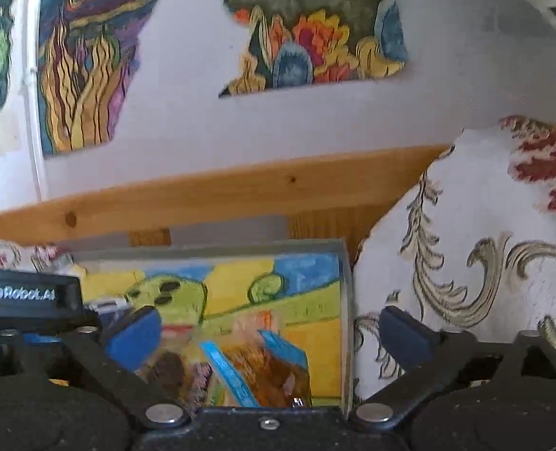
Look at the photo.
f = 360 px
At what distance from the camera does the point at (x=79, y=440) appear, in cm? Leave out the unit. 4
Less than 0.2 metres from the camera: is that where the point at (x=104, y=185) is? No.
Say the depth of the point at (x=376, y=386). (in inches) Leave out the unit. 7
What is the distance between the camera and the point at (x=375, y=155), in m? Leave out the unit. 0.36
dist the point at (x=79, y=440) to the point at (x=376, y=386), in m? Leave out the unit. 0.18
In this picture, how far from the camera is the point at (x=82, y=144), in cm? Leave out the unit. 45
